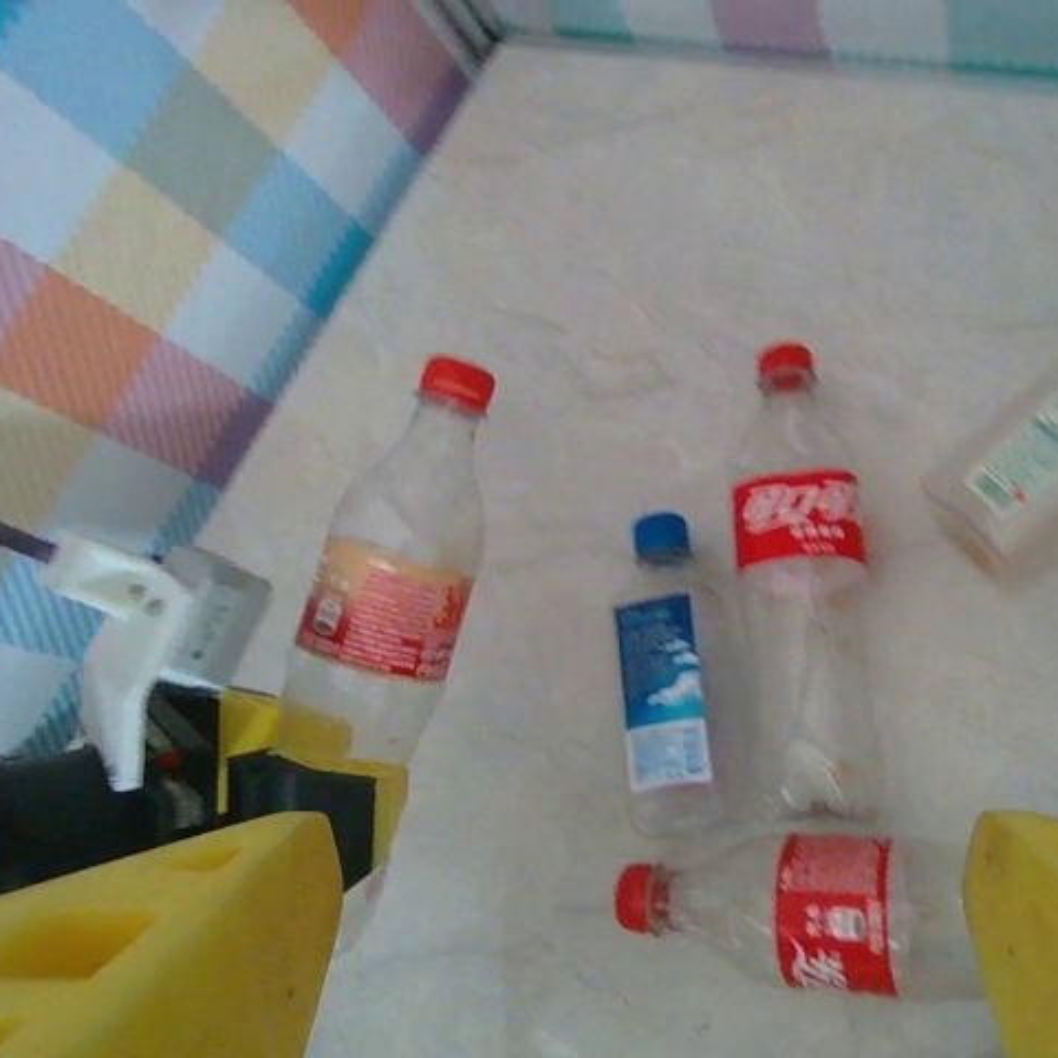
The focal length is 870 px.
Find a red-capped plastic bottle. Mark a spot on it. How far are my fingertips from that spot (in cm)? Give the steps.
Where the fingertips would meet: at (651, 858), depth ~ 9.3 cm
Red-capped plastic bottle: at (847, 913), depth ~ 33.9 cm
Forward = object depth - fingertip depth = 33.9 - 9.3 = 24.6 cm
Right of the fingertips ~ 8.1 cm
Down from the fingertips ~ 11.5 cm
Total distance = sqrt(forward**2 + right**2 + down**2) = sqrt(24.6**2 + 8.1**2 + 11.5**2) = 28.3 cm
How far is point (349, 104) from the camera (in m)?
0.713
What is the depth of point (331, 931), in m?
0.094
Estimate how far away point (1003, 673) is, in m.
0.403
